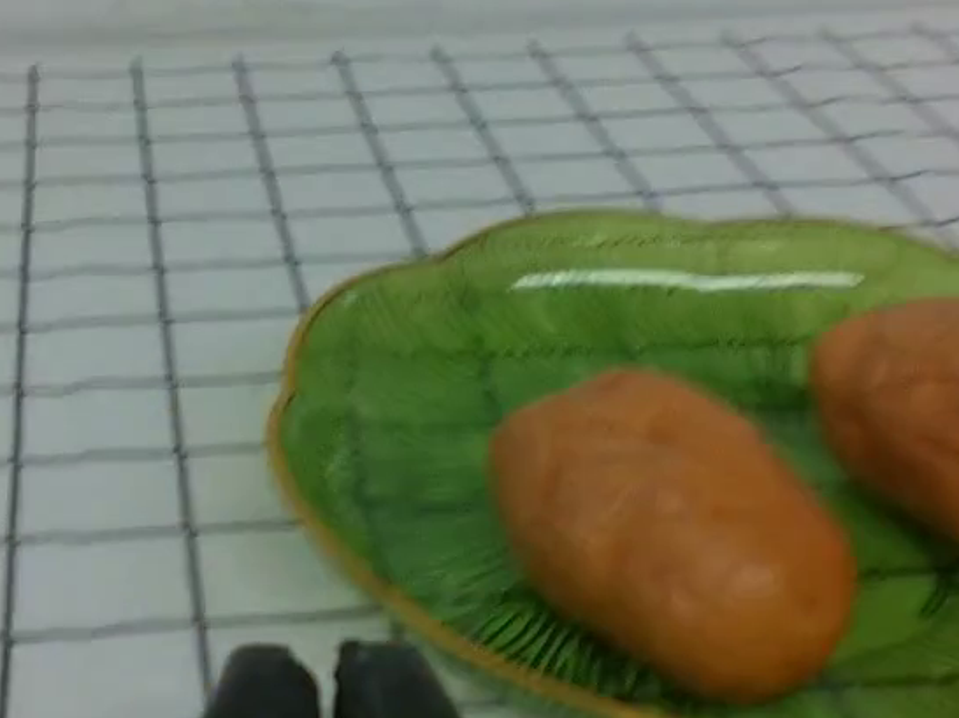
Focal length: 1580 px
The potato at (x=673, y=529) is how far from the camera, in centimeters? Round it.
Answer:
The potato at (x=673, y=529) lies at roughly 34cm from the camera.
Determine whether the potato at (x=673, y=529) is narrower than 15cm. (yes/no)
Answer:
Yes
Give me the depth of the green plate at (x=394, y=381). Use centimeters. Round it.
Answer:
The green plate at (x=394, y=381) has a depth from the camera of 46cm.
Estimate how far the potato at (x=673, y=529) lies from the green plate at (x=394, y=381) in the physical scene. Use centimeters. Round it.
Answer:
The straight-line distance between the green plate at (x=394, y=381) and the potato at (x=673, y=529) is 14cm.
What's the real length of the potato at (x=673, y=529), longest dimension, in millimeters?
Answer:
The true length of the potato at (x=673, y=529), not its pixel size, is 87mm.
